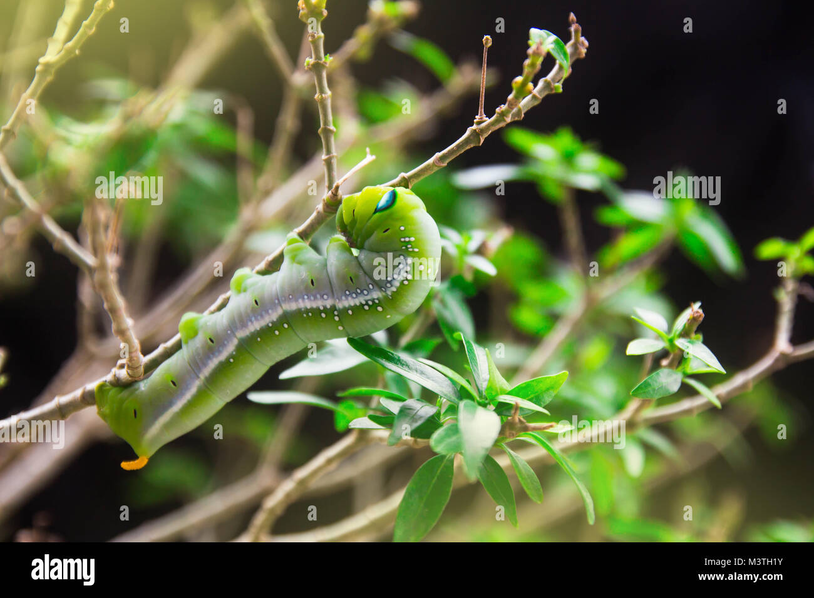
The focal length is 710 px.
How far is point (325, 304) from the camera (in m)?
0.131
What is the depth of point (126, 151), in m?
0.165
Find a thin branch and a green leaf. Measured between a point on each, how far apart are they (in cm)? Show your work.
Thin branch: pixel (498, 116), depth ≈ 11.5 cm
Green leaf: pixel (409, 369), depth ≈ 12.0 cm
Difference in the image plane ≈ 4.4 cm
Depth difference = 12.0 - 11.5 = 0.5 cm
Total distance = √(difference in the image plane² + depth difference²) = √(4.4² + 0.5²) = 4.4 cm
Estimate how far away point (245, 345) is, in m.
0.135
